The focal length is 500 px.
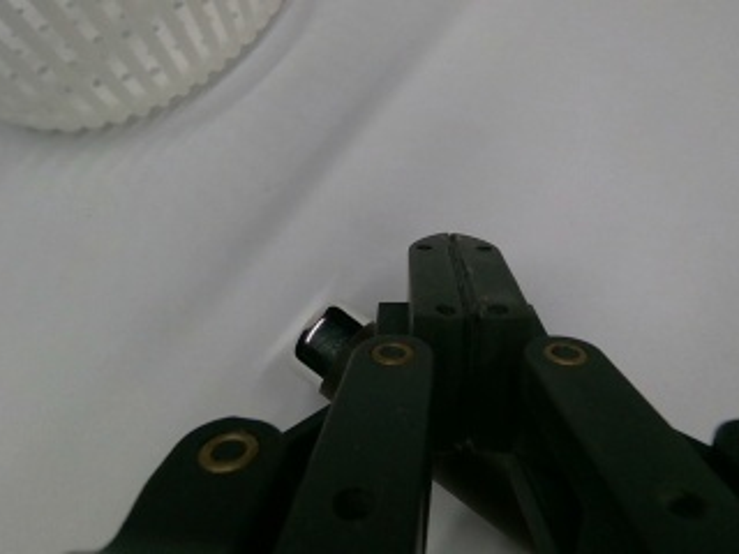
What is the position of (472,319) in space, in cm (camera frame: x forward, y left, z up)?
(8.1, -1.7, -0.7)

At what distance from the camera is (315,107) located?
5.78 inches

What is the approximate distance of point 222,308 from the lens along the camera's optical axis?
5.03 inches

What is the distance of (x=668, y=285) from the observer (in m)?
0.12

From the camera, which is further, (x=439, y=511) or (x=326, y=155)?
(x=326, y=155)

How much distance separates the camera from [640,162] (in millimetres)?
132

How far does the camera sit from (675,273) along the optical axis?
0.12 metres

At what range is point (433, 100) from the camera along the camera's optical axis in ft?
0.47

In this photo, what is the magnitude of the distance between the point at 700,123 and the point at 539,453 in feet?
0.39

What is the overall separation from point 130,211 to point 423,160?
0.08 meters

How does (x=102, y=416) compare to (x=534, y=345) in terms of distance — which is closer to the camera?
(x=534, y=345)

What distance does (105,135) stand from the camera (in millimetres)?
149

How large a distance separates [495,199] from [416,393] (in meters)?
0.08

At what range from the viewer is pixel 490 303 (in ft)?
0.27

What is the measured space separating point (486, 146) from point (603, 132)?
0.03 metres

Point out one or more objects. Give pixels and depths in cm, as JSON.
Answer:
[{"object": "basket", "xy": [100, 58], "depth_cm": 12.5}]

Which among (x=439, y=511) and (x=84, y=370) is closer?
(x=439, y=511)

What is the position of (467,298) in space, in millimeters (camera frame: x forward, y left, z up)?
(85, -17, -4)
